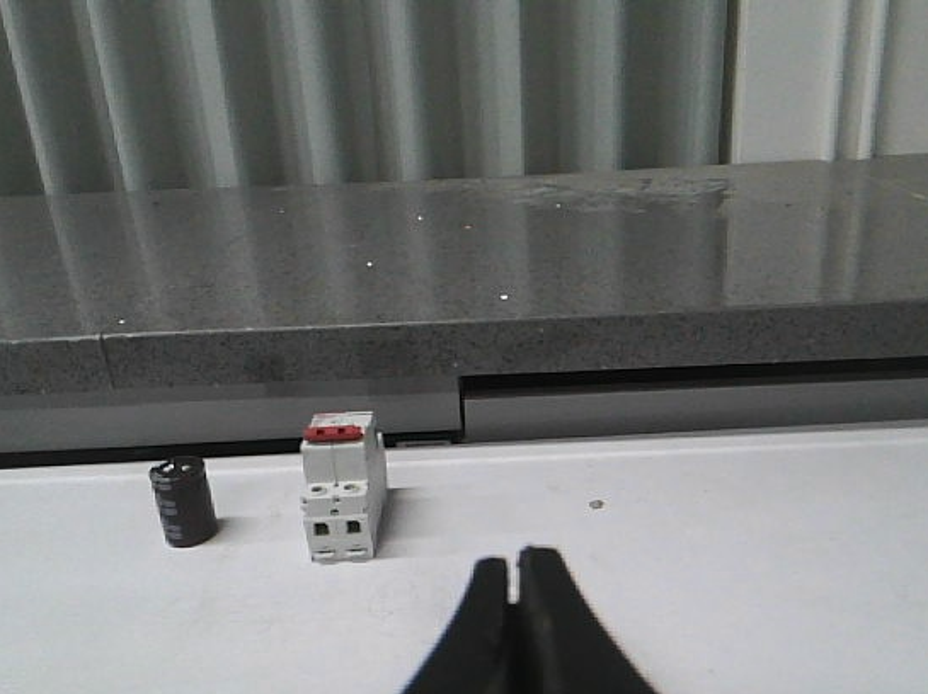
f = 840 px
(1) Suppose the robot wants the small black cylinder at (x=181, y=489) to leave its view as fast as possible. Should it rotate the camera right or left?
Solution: right
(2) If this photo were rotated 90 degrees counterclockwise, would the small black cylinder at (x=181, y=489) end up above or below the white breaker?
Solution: below
